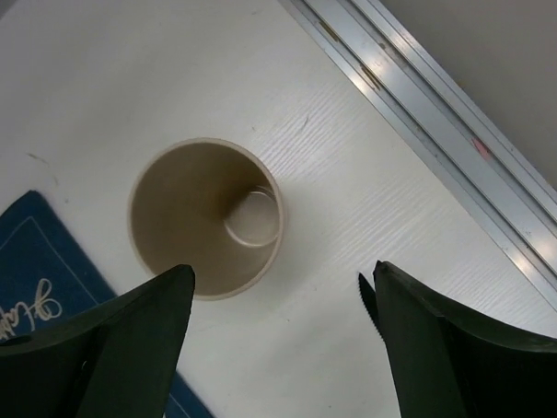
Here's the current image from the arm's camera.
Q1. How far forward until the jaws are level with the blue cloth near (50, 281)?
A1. about 10 centimetres

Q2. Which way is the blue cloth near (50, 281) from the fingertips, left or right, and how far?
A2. 23 centimetres left

